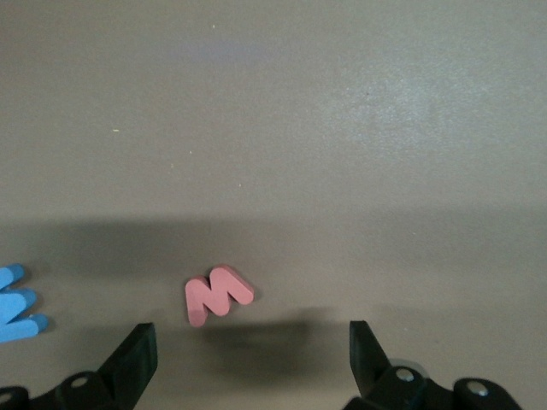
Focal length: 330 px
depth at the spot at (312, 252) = 17.7 cm
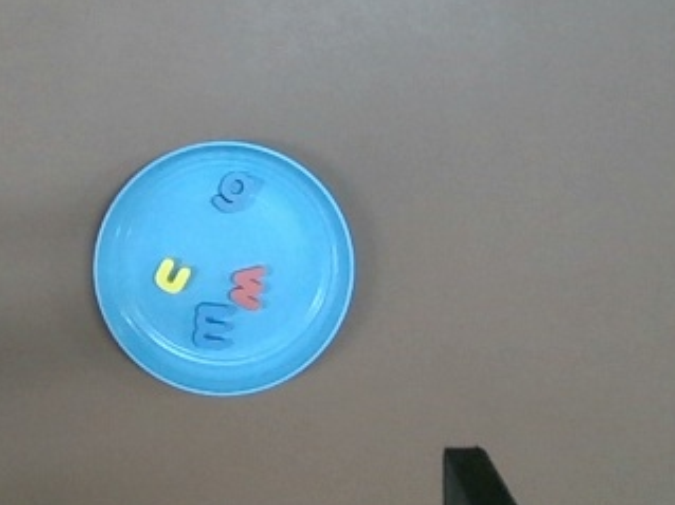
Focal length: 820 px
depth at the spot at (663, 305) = 69.8 cm
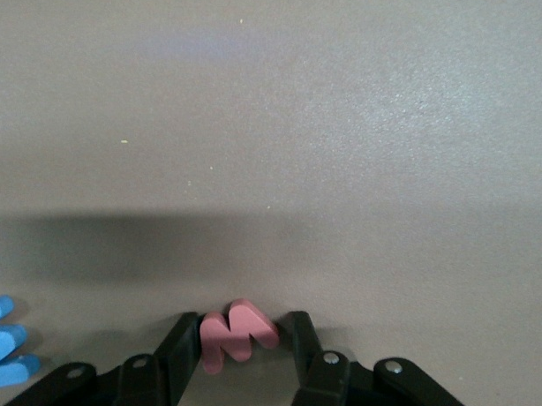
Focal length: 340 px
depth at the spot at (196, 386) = 15.8 cm
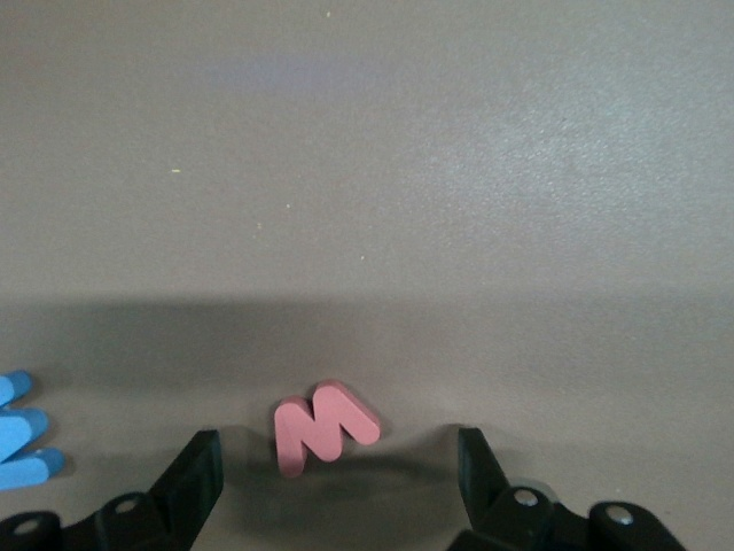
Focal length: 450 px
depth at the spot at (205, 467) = 13.7 cm
